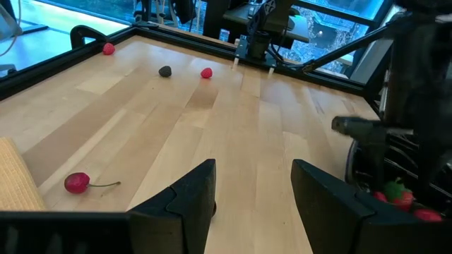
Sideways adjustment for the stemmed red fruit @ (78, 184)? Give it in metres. 0.165 m left
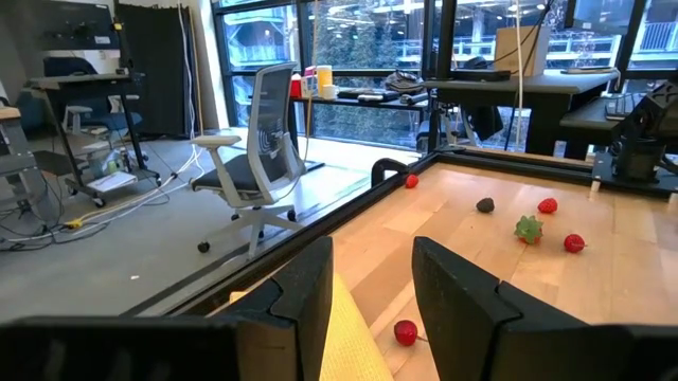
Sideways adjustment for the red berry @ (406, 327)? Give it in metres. 0.049 m right
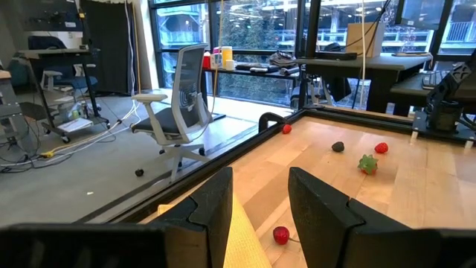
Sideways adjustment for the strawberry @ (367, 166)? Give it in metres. 0.237 m right
